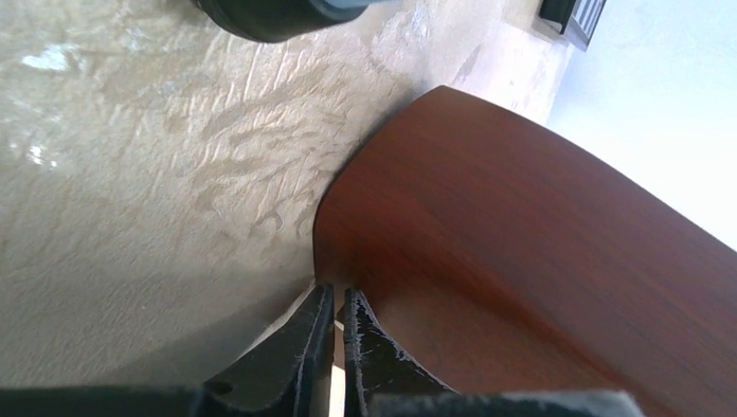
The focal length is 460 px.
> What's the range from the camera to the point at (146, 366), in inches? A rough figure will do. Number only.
4
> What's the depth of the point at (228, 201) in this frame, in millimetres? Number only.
100
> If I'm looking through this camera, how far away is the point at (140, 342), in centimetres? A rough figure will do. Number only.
9
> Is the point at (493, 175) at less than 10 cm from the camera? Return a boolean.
False
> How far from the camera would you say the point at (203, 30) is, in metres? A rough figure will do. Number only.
0.08
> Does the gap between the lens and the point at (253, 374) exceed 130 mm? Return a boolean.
False
